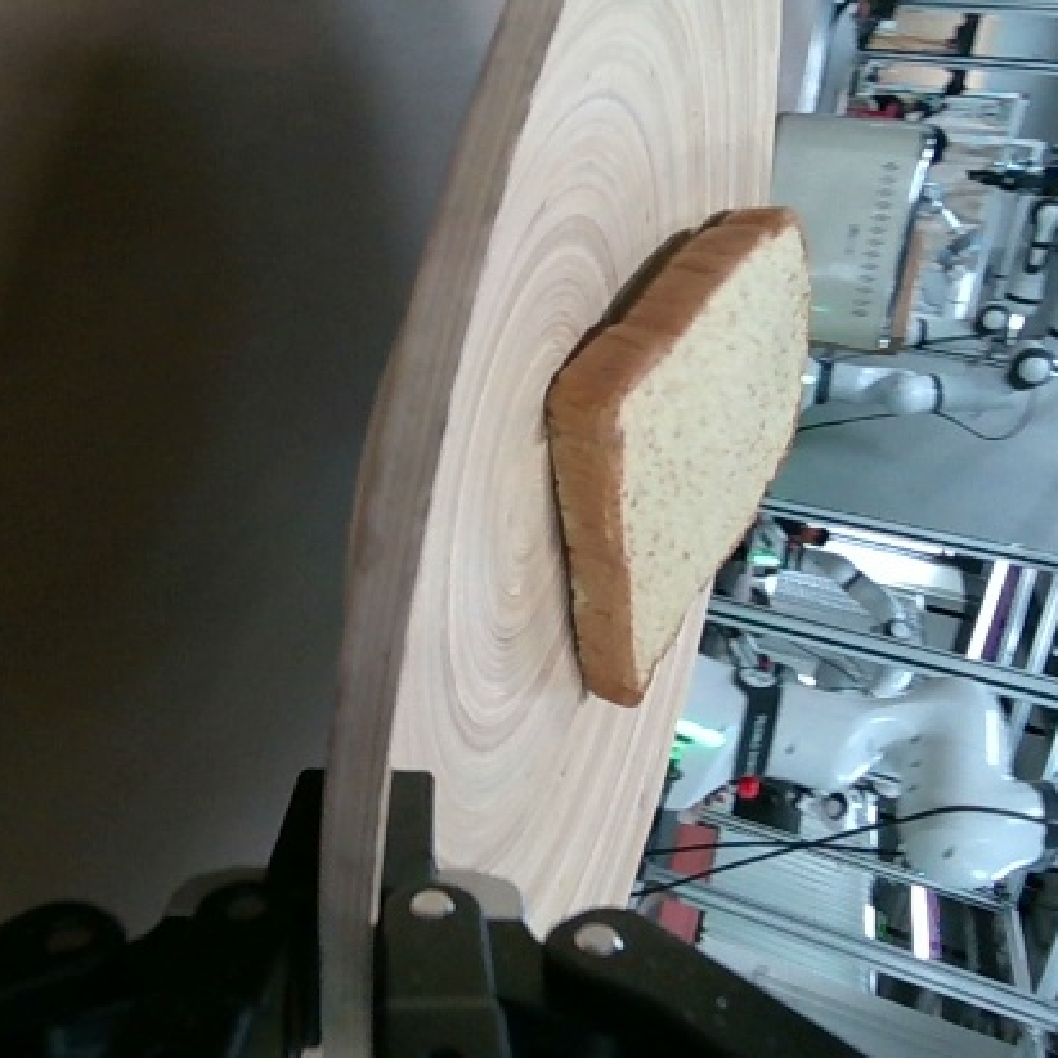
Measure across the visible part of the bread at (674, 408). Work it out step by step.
Physical size ~ 12.4 cm
Edge pixels: (572, 604), (778, 209)
Apparent size = sqrt((778 - 572)**2 + (604 - 209)**2) = 445 px
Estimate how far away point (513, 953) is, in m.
0.115
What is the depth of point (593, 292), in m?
0.221
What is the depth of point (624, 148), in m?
0.196
